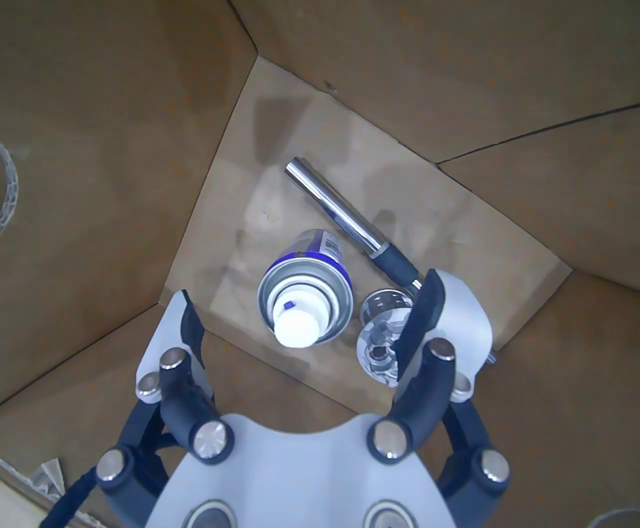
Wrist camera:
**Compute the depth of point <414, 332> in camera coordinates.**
9 centimeters

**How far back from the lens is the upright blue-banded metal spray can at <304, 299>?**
10 centimeters

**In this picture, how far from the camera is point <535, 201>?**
13 centimeters

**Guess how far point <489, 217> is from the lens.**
18 centimeters

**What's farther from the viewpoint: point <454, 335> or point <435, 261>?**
Point <435, 261>

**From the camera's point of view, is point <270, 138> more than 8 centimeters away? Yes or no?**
Yes

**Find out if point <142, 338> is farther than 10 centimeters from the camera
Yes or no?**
Yes

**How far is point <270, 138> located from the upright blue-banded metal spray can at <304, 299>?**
14 centimeters

